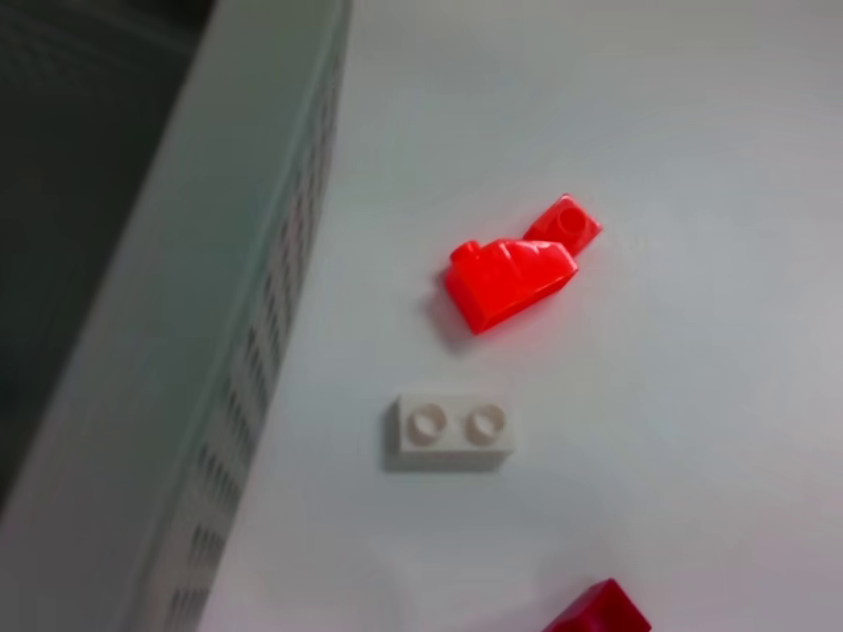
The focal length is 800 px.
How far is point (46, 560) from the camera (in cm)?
5.6
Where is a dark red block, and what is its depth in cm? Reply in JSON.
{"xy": [599, 610], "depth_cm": 19.8}
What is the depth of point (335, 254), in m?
0.234
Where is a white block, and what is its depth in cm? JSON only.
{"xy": [451, 429], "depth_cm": 21.2}
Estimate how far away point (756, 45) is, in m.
0.275
